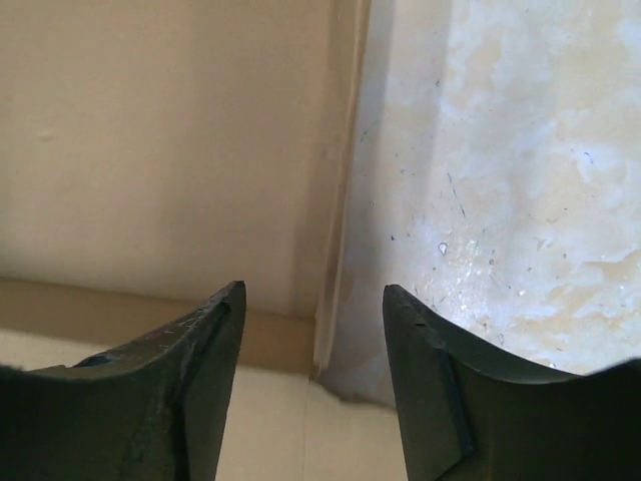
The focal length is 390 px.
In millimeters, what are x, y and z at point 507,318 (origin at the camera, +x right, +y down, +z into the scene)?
(97, 39, 203)

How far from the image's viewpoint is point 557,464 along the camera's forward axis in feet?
0.158

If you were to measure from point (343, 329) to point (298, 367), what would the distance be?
0.104 ft

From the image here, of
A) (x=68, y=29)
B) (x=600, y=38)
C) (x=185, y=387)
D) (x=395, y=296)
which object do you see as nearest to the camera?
(x=185, y=387)

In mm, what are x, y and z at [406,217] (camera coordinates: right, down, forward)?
(45, -13, 205)

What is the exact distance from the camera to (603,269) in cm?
19.5

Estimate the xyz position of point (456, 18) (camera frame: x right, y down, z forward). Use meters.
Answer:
(0.068, -0.112, 0.194)

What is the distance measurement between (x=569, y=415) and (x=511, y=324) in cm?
17.3

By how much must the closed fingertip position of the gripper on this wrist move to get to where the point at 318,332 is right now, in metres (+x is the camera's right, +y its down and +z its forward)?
(0.003, 0.028, 0.066)

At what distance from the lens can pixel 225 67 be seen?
211 mm

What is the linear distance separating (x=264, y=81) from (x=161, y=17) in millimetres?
69

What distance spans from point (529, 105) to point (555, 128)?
1.7 centimetres

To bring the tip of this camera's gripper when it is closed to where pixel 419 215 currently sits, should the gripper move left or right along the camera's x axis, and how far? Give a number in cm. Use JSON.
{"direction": "right", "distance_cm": 5.5}

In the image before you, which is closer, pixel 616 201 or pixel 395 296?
pixel 395 296

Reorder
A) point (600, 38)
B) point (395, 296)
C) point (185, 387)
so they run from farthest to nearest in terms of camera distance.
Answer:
point (600, 38) → point (395, 296) → point (185, 387)

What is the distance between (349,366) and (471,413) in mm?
154

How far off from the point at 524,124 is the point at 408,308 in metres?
0.134

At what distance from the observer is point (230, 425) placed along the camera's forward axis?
220 millimetres

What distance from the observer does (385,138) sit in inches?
8.00

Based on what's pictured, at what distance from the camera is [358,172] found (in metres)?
0.206

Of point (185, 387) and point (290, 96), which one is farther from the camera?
point (290, 96)

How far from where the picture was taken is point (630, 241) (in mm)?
192

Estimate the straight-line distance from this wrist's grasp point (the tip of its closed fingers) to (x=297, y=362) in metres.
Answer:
0.078

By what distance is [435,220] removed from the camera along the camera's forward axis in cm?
20.3

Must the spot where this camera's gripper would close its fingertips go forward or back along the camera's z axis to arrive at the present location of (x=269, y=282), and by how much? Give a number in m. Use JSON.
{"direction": "forward", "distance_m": 0.068}

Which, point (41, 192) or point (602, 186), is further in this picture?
point (41, 192)

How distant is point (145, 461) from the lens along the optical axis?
0.069 meters
